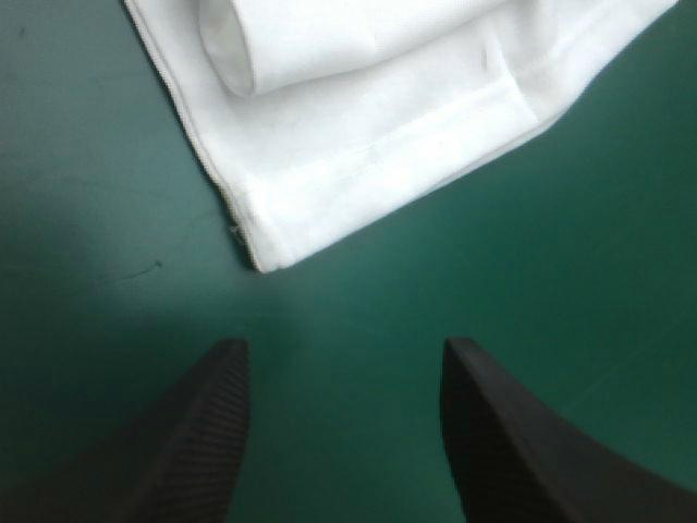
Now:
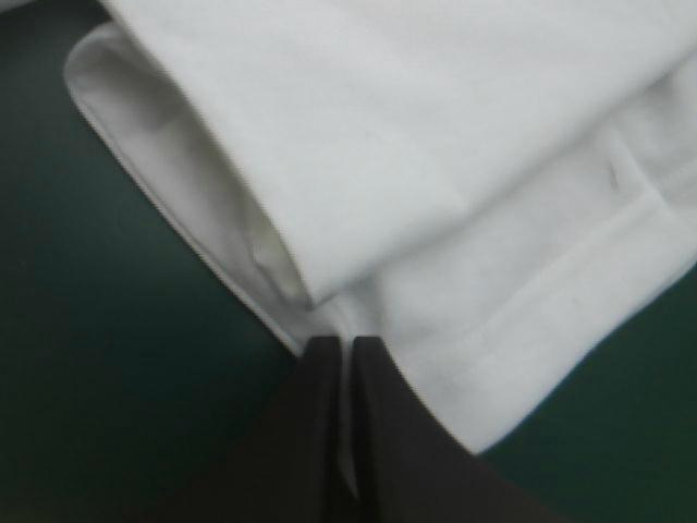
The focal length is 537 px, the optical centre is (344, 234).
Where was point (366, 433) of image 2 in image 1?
on the gripper
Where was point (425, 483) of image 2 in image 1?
on the gripper
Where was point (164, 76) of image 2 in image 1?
out of view
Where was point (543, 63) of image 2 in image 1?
out of view
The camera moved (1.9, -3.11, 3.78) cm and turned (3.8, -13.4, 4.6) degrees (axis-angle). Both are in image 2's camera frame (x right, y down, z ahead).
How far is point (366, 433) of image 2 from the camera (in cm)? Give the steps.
In image 1: it moves with the camera, so can't triangulate
Depth by eye: about 8.8 cm
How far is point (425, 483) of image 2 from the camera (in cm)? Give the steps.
In image 1: it moves with the camera, so can't triangulate
Depth by eye: about 6.6 cm
